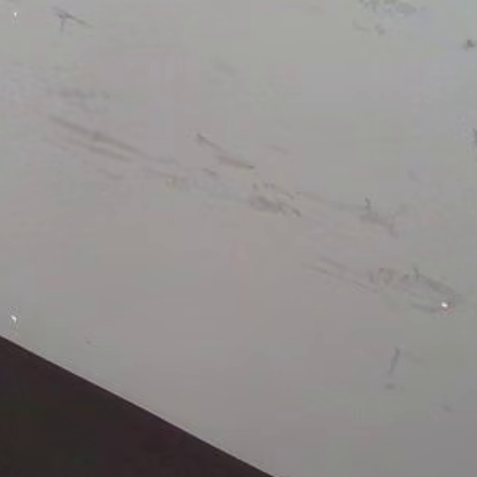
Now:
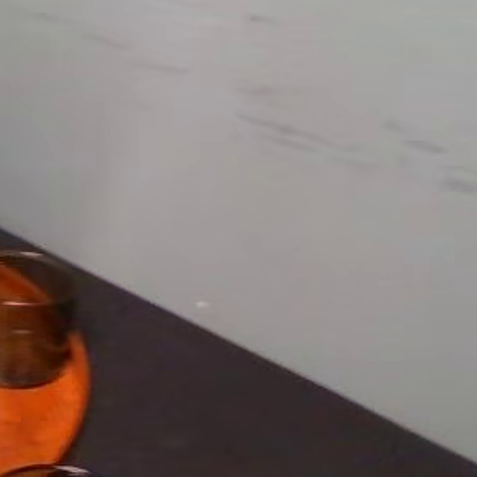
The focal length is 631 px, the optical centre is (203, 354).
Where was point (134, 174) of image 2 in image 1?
out of view
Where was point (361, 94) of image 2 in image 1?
[170, 106]
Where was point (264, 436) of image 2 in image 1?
[62, 461]
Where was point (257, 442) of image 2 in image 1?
[54, 469]
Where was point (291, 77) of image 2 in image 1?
[100, 82]
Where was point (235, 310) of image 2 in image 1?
[47, 325]
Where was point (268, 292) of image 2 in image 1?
[81, 307]
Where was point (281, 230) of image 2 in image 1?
[93, 242]
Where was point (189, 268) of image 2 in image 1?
out of view
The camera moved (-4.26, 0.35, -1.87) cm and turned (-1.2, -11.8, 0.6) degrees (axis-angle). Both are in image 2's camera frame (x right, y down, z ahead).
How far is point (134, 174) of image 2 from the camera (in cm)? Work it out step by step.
Match in image 1: out of view, so can't triangulate
Depth ≈ 49.0 cm
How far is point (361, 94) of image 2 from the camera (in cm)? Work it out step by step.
Match in image 1: (170, 106)
Lens distortion: small
With the camera's turn undone = (170, 106) rotated by (1.2, 11.8, -0.6) degrees = (298, 88)
Shift in x = 298 - 361 = -63 px
Pixels from centre = 298 - 203 = 95 px
Depth = (focal length × move right - pixels from centre × move ahead) / shift = (631 × (-4.26) - 95 × (-1.87)) / (-63) = (-2688.06 - (-177.65)) / (-63) = -2510.41 / (-63) = 39.8 cm
